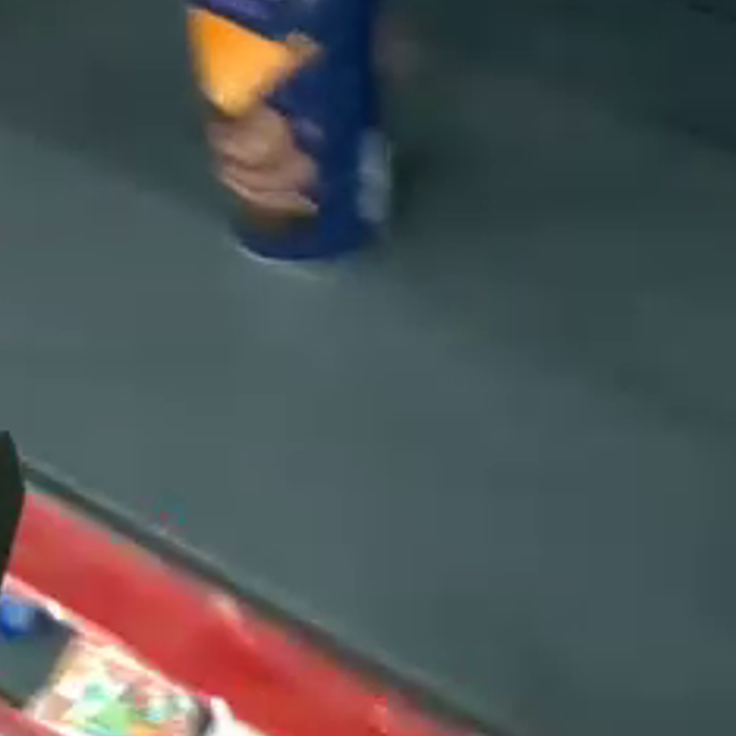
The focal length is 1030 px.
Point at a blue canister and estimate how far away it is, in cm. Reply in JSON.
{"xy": [284, 7], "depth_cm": 31.4}
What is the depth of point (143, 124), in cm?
46.3
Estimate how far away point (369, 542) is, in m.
0.333
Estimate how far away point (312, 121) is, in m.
0.344
